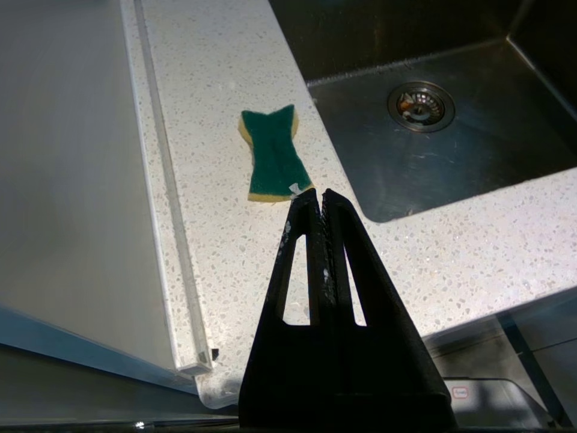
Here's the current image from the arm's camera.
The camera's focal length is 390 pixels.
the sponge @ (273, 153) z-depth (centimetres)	36.2
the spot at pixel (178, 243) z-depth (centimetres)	31.9
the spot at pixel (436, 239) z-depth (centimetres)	32.3
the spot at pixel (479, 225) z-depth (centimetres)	32.9
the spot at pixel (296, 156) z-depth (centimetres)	35.8
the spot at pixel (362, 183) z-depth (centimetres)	59.8
